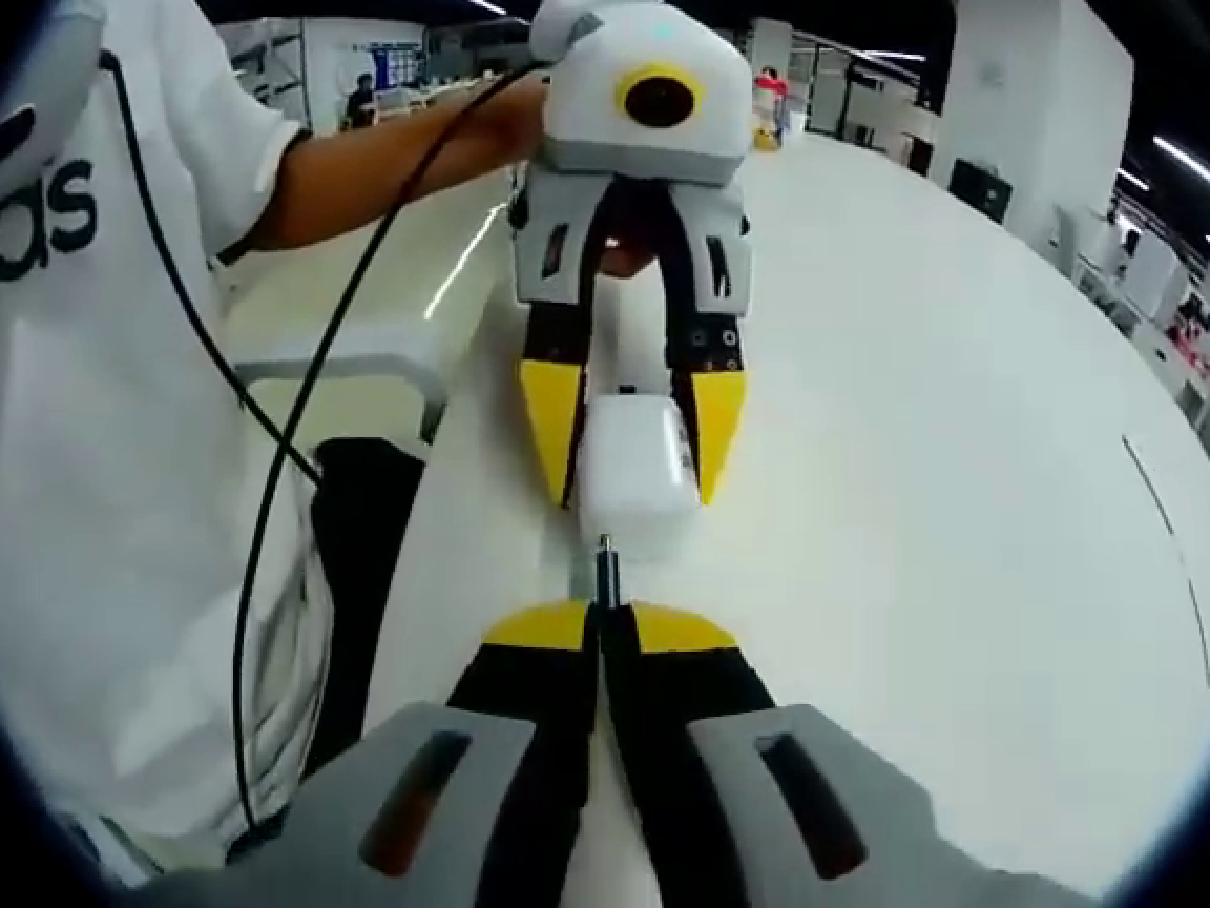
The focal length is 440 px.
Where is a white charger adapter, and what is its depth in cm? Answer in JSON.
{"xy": [637, 492], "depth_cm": 13.4}
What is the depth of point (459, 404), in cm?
20.2
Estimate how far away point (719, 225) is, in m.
0.16
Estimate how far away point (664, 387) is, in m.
0.22
